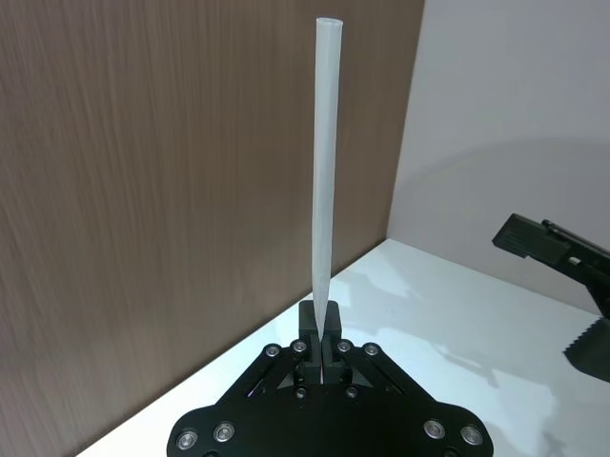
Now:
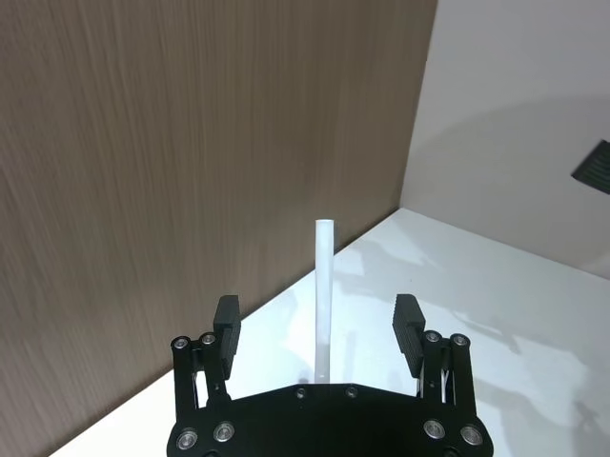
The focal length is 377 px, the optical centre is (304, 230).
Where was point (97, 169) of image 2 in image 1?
[93, 218]
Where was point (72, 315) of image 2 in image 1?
[66, 348]
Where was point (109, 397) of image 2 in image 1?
[98, 425]
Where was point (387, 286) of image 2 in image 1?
[372, 318]
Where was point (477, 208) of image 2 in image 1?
[460, 241]
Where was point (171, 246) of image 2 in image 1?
[160, 282]
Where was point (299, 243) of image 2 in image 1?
[286, 276]
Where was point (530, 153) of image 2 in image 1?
[507, 190]
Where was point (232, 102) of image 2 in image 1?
[217, 152]
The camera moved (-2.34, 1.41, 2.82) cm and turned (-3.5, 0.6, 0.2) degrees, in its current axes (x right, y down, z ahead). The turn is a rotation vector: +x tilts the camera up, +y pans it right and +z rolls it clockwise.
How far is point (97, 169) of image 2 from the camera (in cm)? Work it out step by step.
In image 1: (93, 218)
Lens distortion: small
With the camera's turn undone = (93, 218) rotated by (3.5, -0.6, -0.2) degrees = (87, 195)
Disparity in y = 195 - 169 = 26 px
Pixels from centre = 195 - 230 = -35 px
Depth = (focal length * move down - pixels from centre * move ahead) / disparity = (377 * 1.41 - (-35) * 2.82) / 26 = (531.57 - (-98.7)) / 26 = 630.27 / 26 = 24.2 cm
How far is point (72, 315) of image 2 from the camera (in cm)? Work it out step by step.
In image 1: (66, 348)
Lens distortion: small
With the camera's turn undone = (66, 348) rotated by (3.5, -0.6, -0.2) degrees = (65, 325)
Disparity in y = 325 - 315 = 10 px
Pixels from centre = 325 - 230 = 95 px
Depth = (focal length * move down - pixels from centre * move ahead) / disparity = (377 * 1.41 - 95 * 2.82) / 10 = (531.57 - 267.9) / 10 = 263.67 / 10 = 26.4 cm
